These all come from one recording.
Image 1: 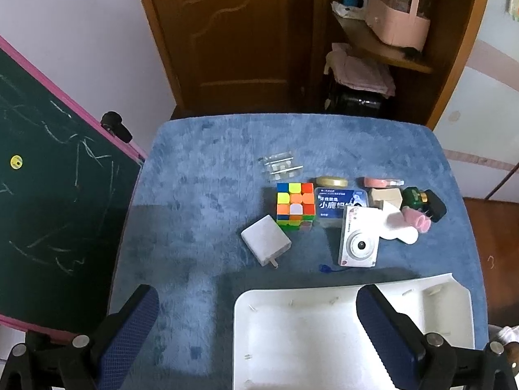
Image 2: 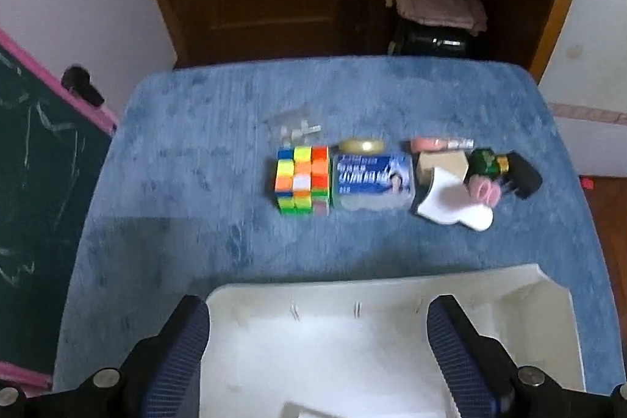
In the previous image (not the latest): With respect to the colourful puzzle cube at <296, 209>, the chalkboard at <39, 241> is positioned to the left in the frame.
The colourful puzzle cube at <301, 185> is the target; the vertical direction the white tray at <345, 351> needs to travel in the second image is up.
